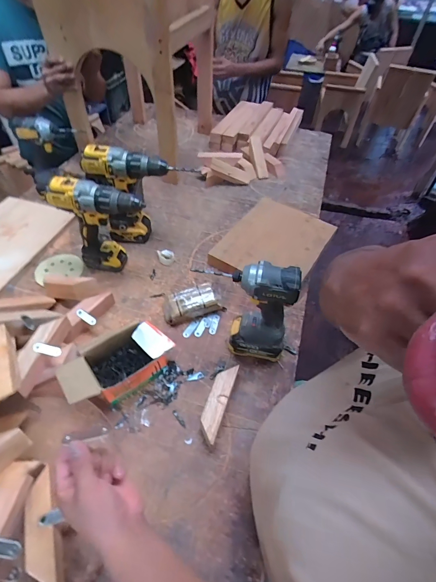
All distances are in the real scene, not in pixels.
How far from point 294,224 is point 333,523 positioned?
31.94 inches

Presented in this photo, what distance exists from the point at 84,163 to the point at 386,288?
759 millimetres

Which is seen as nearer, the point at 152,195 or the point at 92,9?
the point at 92,9

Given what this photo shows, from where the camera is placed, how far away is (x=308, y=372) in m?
1.402

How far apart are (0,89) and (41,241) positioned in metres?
0.542

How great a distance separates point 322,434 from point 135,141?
1361 millimetres

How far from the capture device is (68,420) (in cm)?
58.5

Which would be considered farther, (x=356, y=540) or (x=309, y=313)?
(x=309, y=313)

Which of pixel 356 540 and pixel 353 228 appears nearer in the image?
pixel 356 540

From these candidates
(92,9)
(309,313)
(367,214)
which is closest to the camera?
(92,9)

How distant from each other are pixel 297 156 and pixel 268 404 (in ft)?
3.453

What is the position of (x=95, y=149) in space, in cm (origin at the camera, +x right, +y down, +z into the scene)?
(-29.1, -33.5, 72.7)

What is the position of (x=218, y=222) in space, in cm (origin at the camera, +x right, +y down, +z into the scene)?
(0.2, -21.6, 97.3)

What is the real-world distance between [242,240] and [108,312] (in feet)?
1.314

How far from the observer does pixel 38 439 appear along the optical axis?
56.5 cm

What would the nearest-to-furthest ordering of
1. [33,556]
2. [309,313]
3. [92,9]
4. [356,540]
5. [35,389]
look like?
[356,540] < [33,556] < [35,389] < [92,9] < [309,313]

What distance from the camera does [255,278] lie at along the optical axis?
51.9 centimetres

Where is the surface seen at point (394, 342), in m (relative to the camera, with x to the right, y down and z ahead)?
(0.103, 0.030, 0.179)

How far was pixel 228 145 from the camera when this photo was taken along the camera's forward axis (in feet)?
4.157

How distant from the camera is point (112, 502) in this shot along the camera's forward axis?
1.124 ft

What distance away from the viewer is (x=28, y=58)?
1.069 metres

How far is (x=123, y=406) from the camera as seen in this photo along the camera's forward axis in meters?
0.598

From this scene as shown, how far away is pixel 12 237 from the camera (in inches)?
34.54
